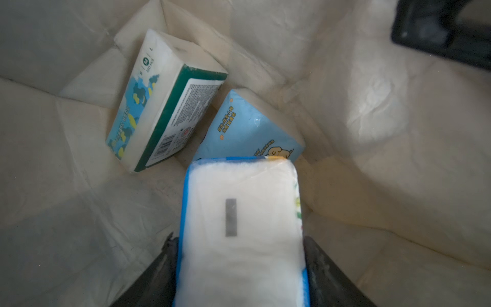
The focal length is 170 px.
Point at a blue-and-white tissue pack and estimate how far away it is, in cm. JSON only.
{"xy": [241, 260], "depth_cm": 7.8}
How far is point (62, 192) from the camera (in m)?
0.141
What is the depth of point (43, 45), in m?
0.116
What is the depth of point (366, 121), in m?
0.110
